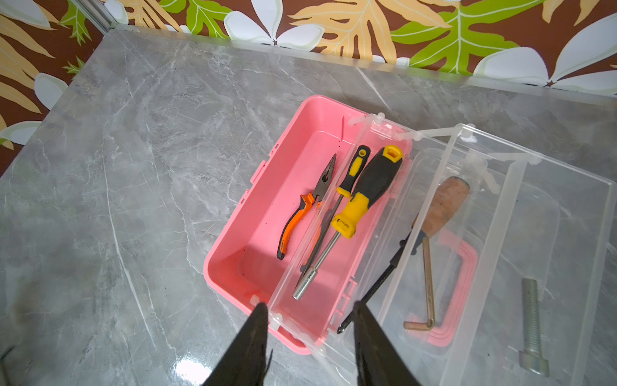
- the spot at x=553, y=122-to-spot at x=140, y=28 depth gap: 210 mm
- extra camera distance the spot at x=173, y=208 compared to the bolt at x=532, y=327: 199 mm
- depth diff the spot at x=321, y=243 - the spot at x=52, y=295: -93 mm
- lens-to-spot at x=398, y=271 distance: 176 mm
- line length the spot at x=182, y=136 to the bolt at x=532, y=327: 507 mm
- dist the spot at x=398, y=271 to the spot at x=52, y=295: 508 mm
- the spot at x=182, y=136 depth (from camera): 405 mm
